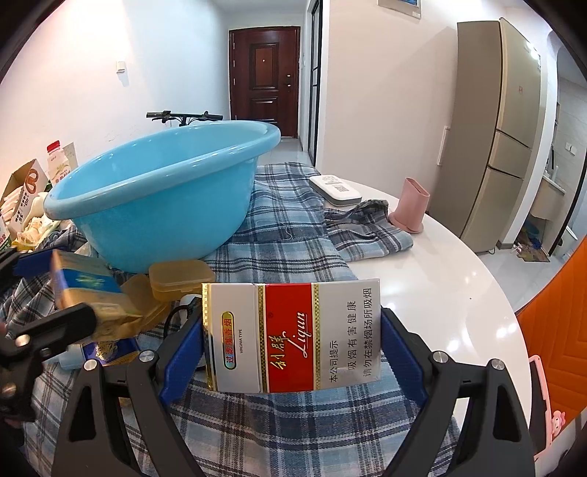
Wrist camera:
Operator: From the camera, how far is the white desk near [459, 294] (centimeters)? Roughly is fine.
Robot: 20 cm
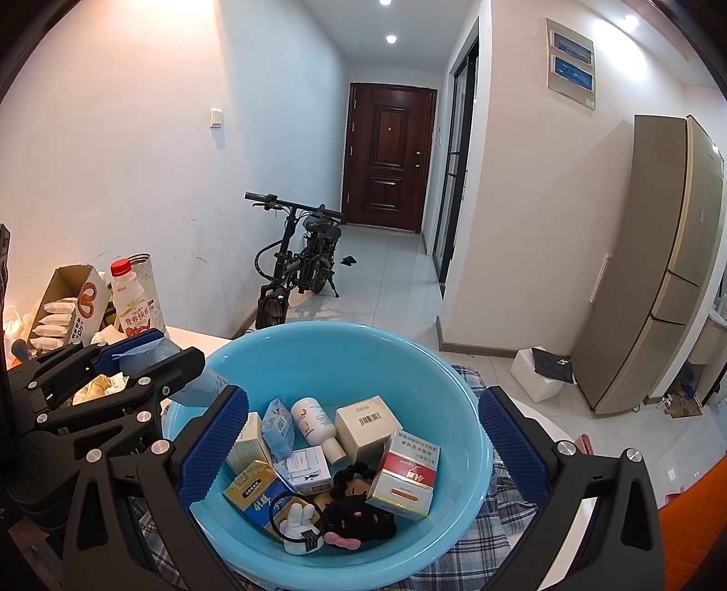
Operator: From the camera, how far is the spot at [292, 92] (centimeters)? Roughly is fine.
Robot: 158 cm
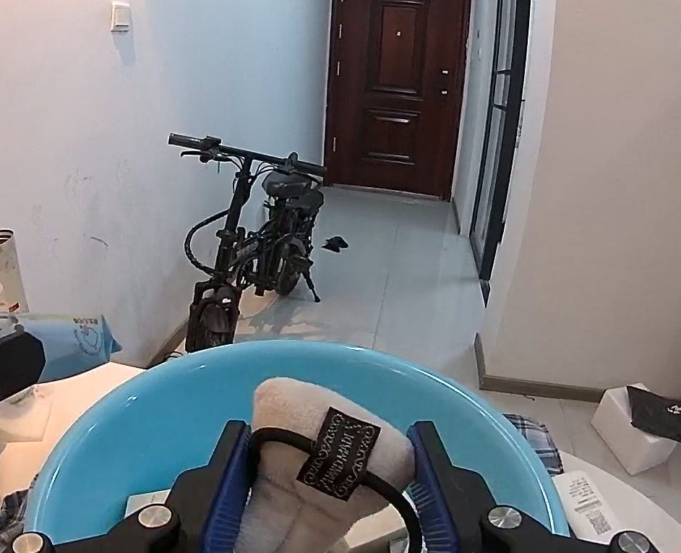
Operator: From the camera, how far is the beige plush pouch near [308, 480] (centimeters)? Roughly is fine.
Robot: 10 cm
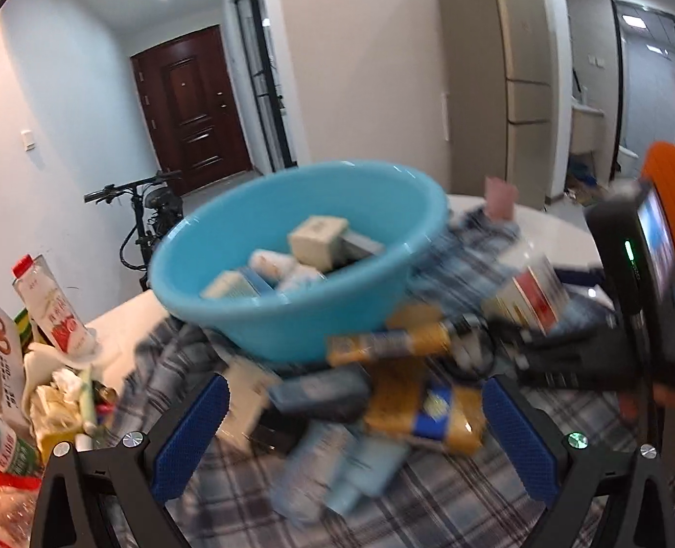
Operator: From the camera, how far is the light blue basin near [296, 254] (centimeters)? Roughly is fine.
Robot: 38 cm
